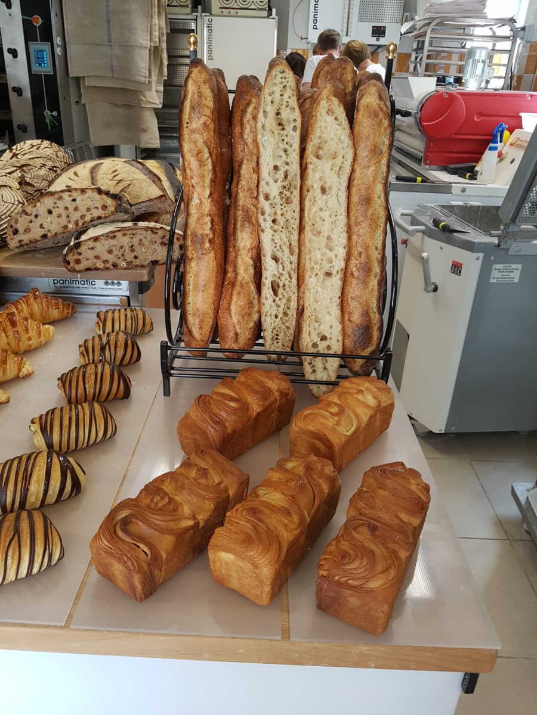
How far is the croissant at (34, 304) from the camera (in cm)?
134.9
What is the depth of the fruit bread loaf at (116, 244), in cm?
146.7
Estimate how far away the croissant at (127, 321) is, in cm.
130.8
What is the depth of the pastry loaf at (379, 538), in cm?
66.7
